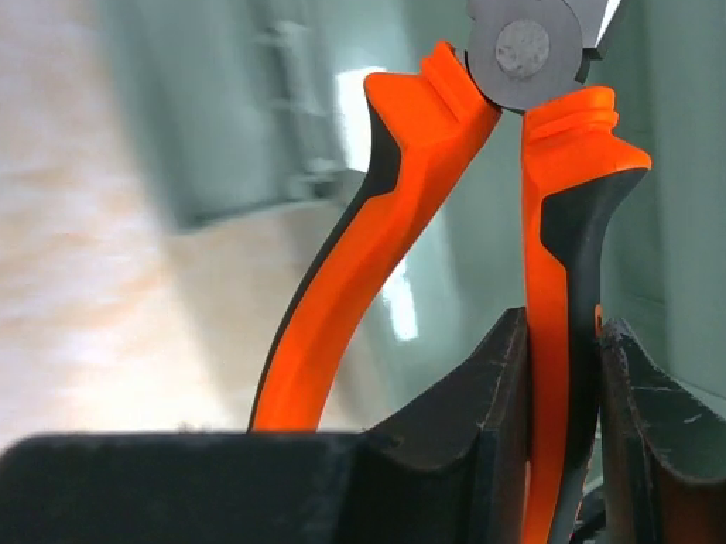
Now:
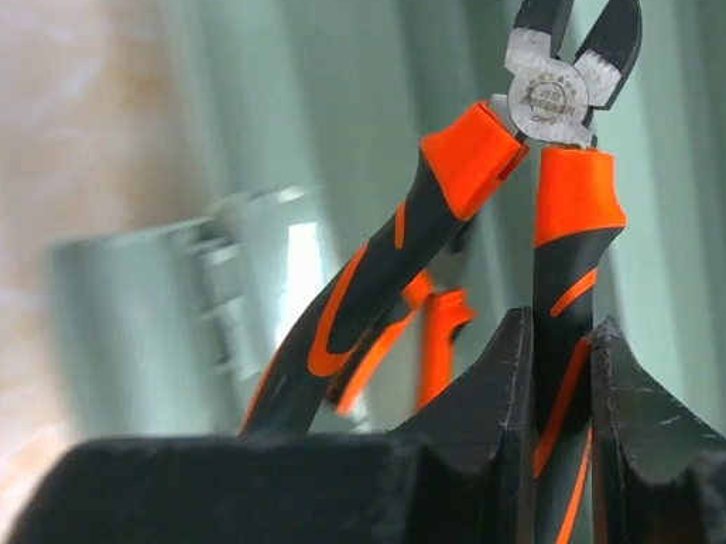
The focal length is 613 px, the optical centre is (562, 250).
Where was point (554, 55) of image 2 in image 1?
moved
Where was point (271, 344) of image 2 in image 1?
[340, 79]
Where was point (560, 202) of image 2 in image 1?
moved
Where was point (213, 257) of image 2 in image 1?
out of view
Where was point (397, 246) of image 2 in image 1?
moved
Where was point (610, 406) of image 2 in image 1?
on the gripper
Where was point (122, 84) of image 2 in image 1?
out of view
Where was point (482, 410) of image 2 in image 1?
on the gripper
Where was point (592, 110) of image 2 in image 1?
moved
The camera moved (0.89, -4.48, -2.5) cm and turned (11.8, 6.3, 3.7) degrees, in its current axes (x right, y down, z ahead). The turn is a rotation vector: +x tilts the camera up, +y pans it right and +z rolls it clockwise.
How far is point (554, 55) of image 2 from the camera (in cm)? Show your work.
Same point in image 1: it moved, so can't triangulate
Estimated depth ≈ 12.9 cm
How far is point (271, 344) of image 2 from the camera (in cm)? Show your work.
Same point in image 1: (340, 79)
Lens distortion: small
With the camera's turn undone = (340, 79) rotated by (-11.8, -6.3, -3.7) degrees = (262, 221)
Shift in y = 221 − 344 = -123 px
Pixels from centre = 221 − 250 = -29 px
Depth = (focal length × move down − pixels from centre × move ahead) / shift = (613 × (-4.48) − (-29) × (-2.5)) / (-123) = (-2746.24 − 72.5) / (-123) = -2818.74 / (-123) = 22.9 cm
